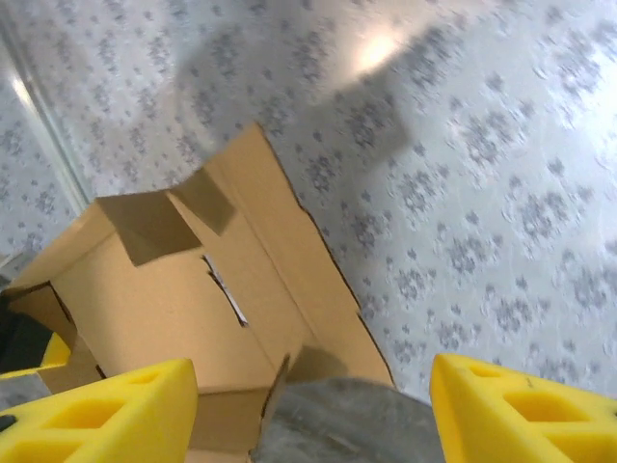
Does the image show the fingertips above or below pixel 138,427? Above.
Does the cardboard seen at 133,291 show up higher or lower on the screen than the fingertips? Higher.
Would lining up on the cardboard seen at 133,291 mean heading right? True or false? False.
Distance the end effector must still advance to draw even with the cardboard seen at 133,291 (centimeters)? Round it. 20
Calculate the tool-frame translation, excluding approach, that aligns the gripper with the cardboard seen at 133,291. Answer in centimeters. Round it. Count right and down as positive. (-15, 11)
